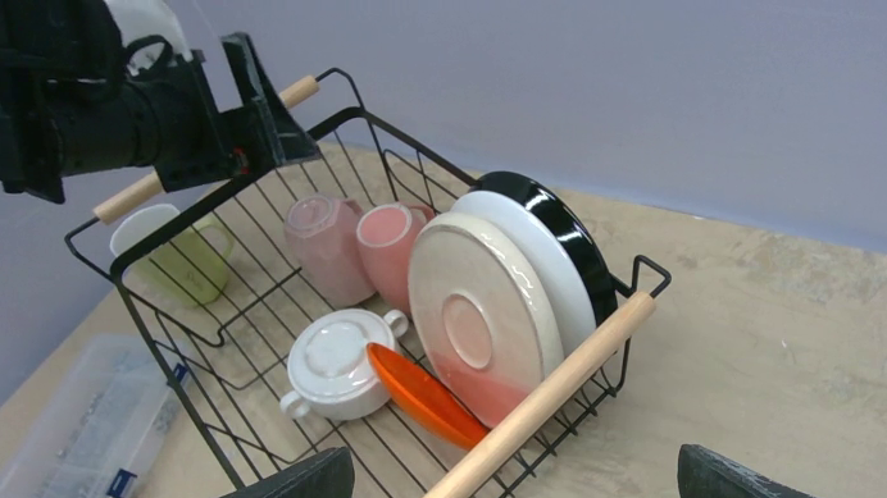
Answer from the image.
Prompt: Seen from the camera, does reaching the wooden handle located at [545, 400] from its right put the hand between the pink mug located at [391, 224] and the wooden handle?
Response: no

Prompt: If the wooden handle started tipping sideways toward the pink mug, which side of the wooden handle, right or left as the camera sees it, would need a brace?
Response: left

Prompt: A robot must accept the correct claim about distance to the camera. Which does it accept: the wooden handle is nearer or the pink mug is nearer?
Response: the wooden handle is nearer

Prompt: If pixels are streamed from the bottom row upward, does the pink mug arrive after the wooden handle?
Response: yes

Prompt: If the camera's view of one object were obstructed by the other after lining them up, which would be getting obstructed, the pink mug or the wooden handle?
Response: the pink mug

